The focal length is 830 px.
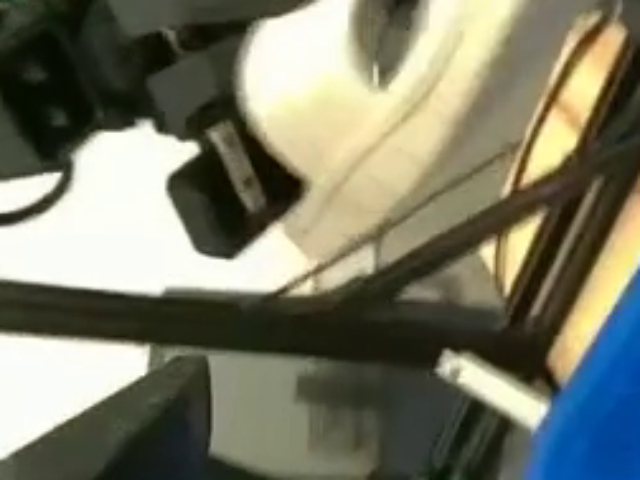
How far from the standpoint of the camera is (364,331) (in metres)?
0.72

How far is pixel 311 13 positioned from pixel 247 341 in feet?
1.53

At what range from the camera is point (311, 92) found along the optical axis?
0.866 feet

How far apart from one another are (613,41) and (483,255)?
0.28 meters

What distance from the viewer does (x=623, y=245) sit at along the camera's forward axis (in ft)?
2.22

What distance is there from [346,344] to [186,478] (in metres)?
0.63

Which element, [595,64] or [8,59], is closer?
[8,59]

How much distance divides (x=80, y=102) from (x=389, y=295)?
17.18 inches

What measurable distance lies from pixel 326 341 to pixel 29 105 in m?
0.45

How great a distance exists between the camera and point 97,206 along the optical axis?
295.3 cm

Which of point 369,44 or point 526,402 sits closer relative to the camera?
point 369,44

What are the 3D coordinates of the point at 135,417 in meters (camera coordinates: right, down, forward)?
(-0.019, 0.018, 0.085)

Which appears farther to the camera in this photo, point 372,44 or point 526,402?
point 526,402

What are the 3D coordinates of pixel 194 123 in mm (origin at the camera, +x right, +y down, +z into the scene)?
(-45, -43, 304)

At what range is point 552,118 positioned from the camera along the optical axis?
79.4 centimetres

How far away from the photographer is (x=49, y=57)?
0.963ft

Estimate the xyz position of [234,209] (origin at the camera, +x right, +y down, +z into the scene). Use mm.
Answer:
(-31, -11, 313)

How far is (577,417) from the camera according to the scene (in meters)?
0.39

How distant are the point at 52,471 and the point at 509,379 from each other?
0.70 meters

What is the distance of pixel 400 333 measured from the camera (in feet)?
2.40

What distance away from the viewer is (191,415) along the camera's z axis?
96 millimetres
